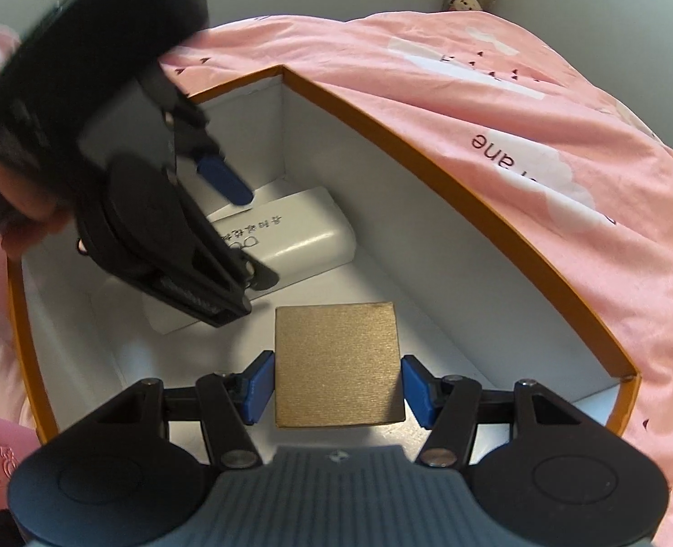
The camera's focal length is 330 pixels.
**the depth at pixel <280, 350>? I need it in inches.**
It's 5.6 in away.

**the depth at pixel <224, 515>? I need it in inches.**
It's 1.5 in away.

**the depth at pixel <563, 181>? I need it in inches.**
It's 11.2 in away.

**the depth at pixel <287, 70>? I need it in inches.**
It's 8.5 in away.

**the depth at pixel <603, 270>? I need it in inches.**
It's 9.4 in away.

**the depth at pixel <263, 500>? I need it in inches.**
It's 1.7 in away.

